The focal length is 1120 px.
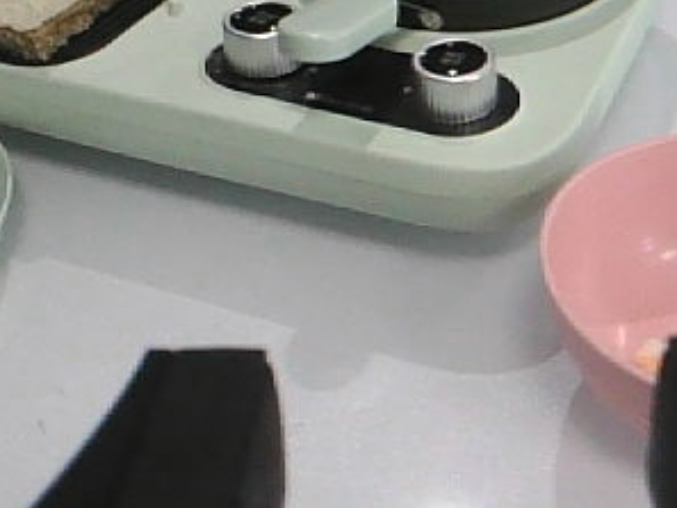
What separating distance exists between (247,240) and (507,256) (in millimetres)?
107

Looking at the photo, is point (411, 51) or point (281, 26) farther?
point (411, 51)

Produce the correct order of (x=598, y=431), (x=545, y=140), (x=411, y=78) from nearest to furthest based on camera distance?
(x=598, y=431), (x=545, y=140), (x=411, y=78)

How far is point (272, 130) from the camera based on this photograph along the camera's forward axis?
42.7 centimetres

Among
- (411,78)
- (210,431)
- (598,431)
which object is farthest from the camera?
(411,78)

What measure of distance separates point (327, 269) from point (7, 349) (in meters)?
0.120

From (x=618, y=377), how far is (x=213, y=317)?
16.9 centimetres

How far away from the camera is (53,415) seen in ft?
1.336

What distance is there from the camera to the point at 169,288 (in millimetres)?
451

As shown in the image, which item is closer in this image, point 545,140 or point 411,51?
point 545,140

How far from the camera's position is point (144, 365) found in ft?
0.352

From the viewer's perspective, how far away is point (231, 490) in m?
0.088

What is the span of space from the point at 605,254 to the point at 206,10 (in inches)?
8.55

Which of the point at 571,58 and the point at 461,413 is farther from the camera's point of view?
the point at 571,58

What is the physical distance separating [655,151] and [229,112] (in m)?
0.162

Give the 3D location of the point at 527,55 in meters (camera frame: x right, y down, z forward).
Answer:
(0.077, -0.081, 0.451)

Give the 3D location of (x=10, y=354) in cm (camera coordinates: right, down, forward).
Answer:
(-11.9, 3.5, 43.2)

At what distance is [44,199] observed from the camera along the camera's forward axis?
1.636 ft

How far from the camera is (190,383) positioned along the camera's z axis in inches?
4.06

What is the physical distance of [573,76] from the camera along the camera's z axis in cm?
43.5

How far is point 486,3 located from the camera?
1.491 ft

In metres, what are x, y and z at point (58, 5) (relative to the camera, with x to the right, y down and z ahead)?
(-0.117, -0.105, 0.476)

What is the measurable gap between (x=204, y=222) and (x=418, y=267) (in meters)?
0.095
